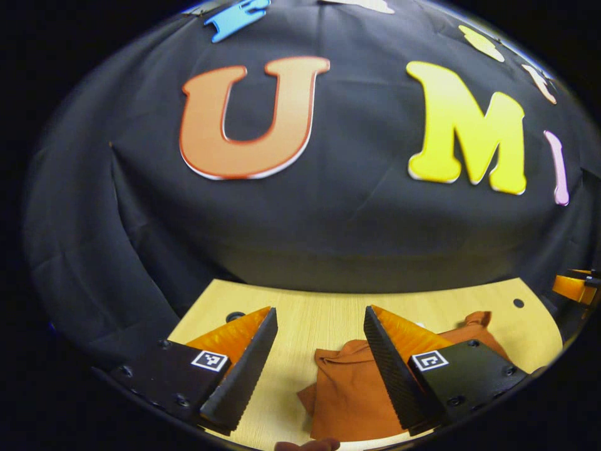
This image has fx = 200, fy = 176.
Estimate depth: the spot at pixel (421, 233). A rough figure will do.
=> 13 inches
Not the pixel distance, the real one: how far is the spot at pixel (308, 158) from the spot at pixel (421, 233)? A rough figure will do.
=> 11 inches
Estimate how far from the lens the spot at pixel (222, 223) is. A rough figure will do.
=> 16 inches
